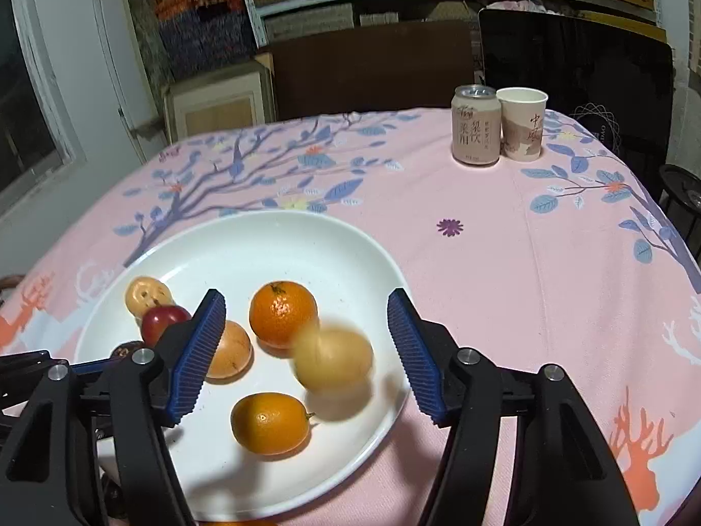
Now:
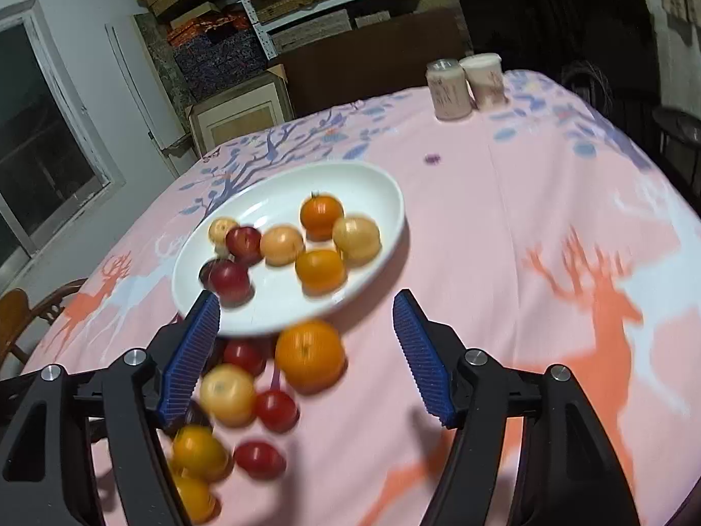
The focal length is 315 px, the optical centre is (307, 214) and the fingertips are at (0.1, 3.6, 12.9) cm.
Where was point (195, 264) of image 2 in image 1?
[105, 338]
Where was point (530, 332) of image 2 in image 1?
out of view
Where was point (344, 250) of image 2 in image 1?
[311, 386]
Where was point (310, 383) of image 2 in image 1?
out of view
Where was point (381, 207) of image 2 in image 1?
[375, 298]
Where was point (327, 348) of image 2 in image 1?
out of view
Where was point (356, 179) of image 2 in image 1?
[339, 249]
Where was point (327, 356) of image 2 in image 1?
out of view
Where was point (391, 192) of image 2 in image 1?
[390, 278]
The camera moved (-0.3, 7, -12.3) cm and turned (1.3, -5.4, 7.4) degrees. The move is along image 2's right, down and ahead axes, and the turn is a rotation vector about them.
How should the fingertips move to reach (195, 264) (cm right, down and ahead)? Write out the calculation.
Same point in image 1: (105, 338)
Lens distortion: too large to triangulate
Depth by eye ≈ 35.1 cm
Right of the camera ≈ -13.3 cm
Down from the camera ≈ 5.8 cm
From the fingertips = (right, down, depth) − fingertips = (-13.3, 5.8, 35.1) − (0.1, 3.6, 12.9) = (-13.4, 2.2, 22.2) cm
Between the fingers? no
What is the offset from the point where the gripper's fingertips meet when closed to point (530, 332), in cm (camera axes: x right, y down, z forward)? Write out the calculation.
Same point in image 1: out of view, so can't triangulate
Depth by eye ≈ 15.6 cm
Right of the camera ≈ 14.5 cm
Down from the camera ≈ 7.6 cm
From the fingertips = (right, down, depth) − fingertips = (14.5, 7.6, 15.6) − (0.1, 3.6, 12.9) = (14.4, 4.0, 2.7) cm
Between the fingers? no
